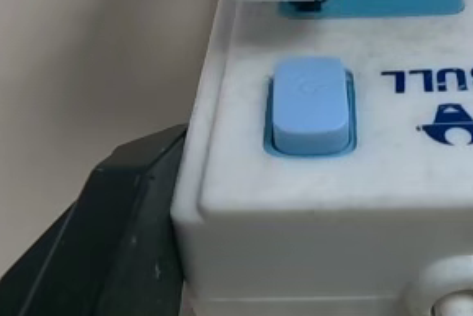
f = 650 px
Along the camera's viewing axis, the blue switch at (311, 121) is 90 mm out.
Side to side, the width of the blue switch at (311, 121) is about 11 mm.
